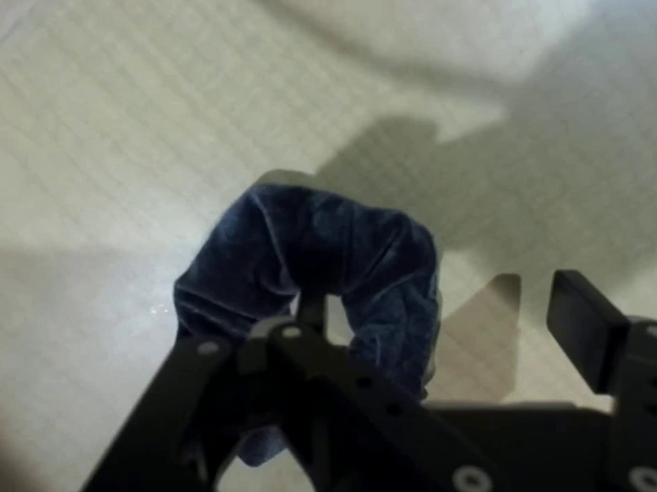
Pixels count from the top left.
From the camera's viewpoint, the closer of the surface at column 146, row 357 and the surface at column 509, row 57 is the surface at column 509, row 57.
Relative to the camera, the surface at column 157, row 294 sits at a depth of 18.6cm.
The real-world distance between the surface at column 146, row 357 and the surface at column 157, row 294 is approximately 2.6cm.
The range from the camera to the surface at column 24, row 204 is 17.9cm.
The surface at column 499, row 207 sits 17.3cm from the camera.
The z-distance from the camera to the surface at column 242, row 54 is 16.3cm.
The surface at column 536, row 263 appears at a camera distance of 17.8cm.
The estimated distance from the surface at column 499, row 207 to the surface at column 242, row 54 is 10.0cm.
